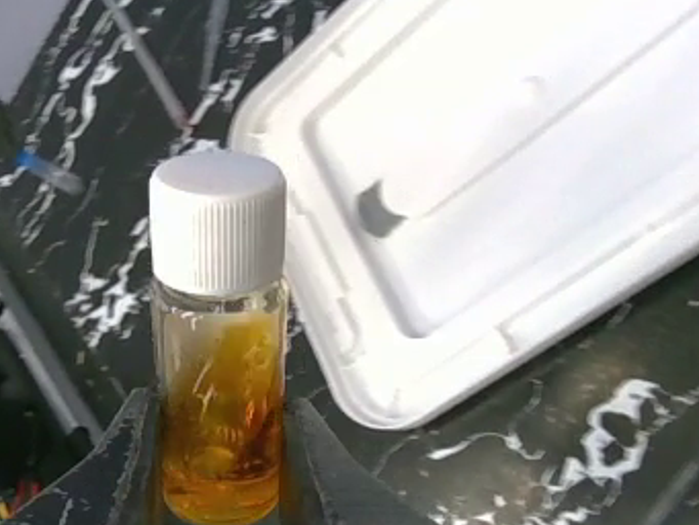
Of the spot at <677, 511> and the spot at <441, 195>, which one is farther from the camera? spot at <441, 195>
